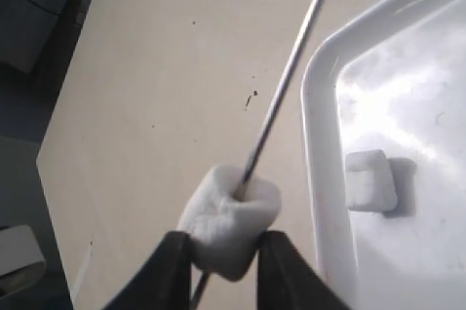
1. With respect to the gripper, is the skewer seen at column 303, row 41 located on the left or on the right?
right
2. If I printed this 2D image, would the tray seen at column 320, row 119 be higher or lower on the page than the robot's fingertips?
higher
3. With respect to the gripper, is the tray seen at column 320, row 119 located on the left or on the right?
right
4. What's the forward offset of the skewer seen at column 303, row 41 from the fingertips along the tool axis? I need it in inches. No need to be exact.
7 inches
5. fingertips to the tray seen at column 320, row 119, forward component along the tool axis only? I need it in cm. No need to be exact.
14 centimeters
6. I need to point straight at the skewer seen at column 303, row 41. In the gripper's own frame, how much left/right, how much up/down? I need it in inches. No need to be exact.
right 2 inches / up 1 inch
